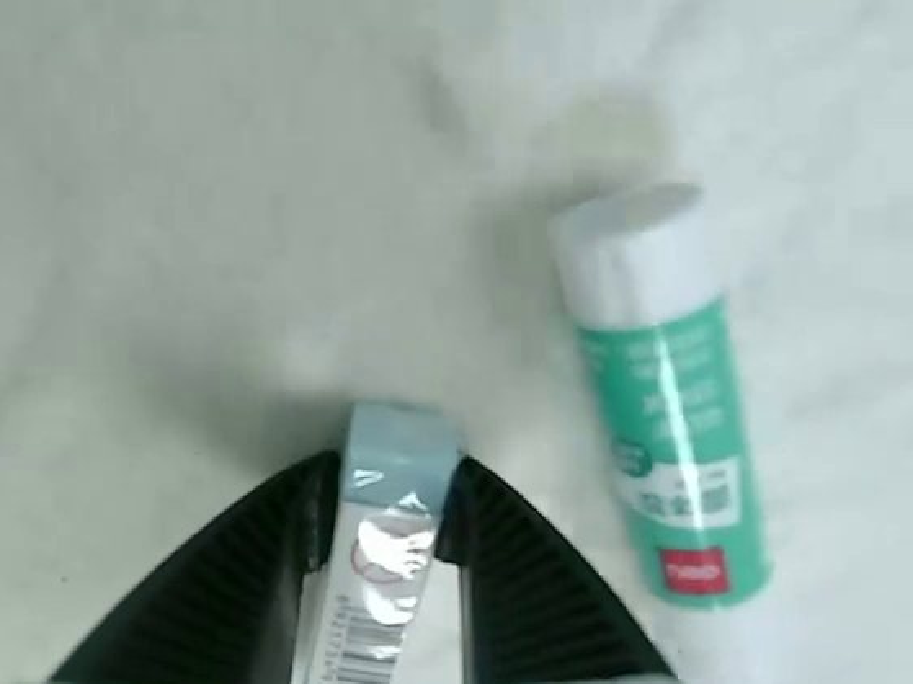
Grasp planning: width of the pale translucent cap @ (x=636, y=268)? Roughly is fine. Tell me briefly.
Something like 0.02 meters.
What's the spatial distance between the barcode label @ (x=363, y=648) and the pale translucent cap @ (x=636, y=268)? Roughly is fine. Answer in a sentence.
The distance is about 0.08 meters.
